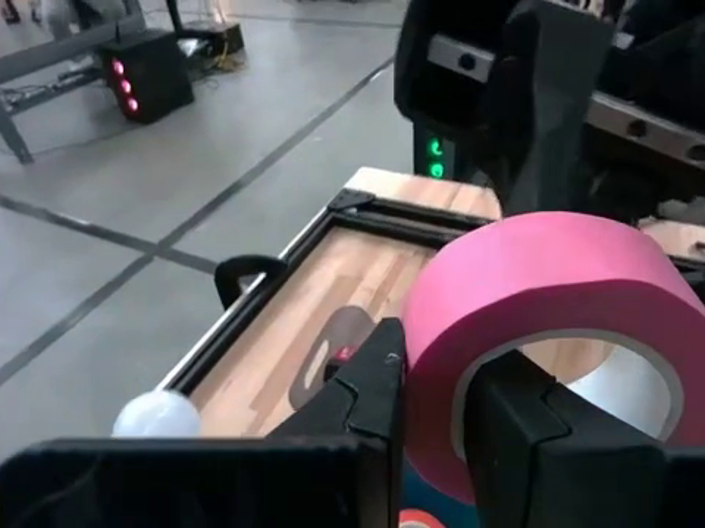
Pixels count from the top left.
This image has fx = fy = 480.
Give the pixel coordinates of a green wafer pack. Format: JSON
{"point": null}

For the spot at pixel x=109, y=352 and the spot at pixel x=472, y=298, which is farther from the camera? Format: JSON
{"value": "spot at pixel x=109, y=352"}

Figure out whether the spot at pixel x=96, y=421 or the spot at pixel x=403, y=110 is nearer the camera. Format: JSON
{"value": "spot at pixel x=403, y=110"}

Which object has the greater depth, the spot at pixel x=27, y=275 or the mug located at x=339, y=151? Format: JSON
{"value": null}

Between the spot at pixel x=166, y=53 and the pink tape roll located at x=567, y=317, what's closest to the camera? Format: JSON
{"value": "pink tape roll located at x=567, y=317"}

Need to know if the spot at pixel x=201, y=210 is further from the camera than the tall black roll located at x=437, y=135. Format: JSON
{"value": null}

